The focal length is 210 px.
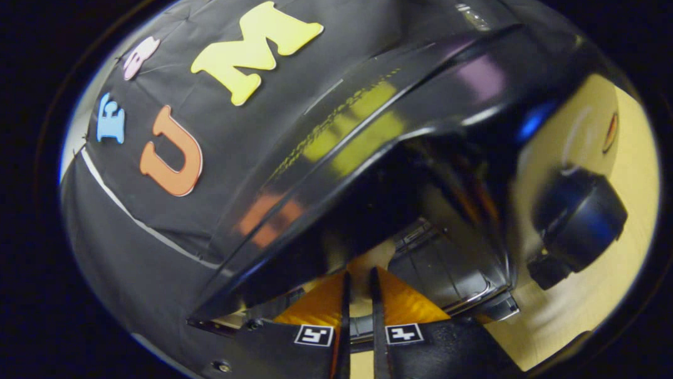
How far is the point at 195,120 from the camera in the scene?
475 mm

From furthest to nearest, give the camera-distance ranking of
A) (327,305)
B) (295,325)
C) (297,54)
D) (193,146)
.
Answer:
1. (193,146)
2. (297,54)
3. (327,305)
4. (295,325)

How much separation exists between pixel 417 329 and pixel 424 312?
0.018 meters

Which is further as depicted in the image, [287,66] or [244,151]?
[244,151]

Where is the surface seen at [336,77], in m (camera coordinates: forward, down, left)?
(0.454, -0.334, 0.007)

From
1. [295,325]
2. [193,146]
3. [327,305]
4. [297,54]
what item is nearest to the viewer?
[295,325]

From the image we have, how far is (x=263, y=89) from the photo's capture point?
1.528ft

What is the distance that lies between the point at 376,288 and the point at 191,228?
78.5cm

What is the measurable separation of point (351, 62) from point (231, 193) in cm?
56.0

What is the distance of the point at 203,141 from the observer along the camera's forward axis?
1.663ft

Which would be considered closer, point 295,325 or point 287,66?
point 295,325

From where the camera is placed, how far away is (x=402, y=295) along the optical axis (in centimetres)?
9.5

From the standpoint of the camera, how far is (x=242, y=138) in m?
0.520

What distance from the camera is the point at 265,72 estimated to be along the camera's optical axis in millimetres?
444

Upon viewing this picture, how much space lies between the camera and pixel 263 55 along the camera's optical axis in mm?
417

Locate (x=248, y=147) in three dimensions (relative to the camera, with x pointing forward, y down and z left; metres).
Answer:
(0.532, -0.136, 0.257)

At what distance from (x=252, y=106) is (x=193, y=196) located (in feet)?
1.297

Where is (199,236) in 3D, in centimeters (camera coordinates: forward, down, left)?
(63.7, 20.4, 54.6)

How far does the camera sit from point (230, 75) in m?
0.437

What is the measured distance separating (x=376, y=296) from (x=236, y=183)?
1.923 ft

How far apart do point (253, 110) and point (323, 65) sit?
9.27 inches

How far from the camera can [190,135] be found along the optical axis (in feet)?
1.615
